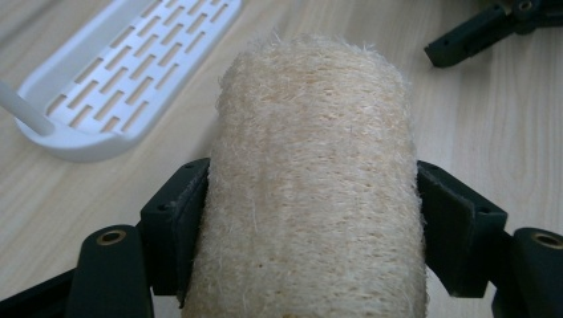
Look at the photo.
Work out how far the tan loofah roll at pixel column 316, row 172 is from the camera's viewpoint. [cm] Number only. 5.5
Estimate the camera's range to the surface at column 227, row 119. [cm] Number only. 6.8
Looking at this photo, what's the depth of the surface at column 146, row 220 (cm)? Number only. 6.4
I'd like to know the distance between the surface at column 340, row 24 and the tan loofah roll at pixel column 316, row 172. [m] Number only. 0.184
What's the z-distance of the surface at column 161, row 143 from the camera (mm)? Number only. 155
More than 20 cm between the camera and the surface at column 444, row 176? nope
